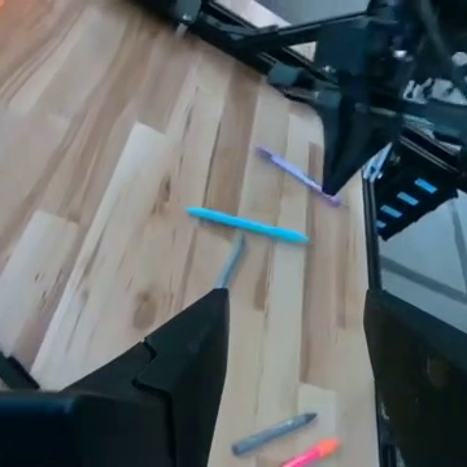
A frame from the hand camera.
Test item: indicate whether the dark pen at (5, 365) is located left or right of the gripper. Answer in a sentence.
For the dark pen at (5, 365), it's left.
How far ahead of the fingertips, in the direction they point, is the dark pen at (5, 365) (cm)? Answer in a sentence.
I'd say 13.4 cm.
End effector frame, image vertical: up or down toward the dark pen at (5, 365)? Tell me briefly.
Down in the wrist-cam view.
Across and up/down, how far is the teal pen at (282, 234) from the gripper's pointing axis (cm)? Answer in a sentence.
You'd move 0.7 cm right and 10.3 cm down.
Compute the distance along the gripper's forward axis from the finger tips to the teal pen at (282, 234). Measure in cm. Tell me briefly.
34.9 cm forward.
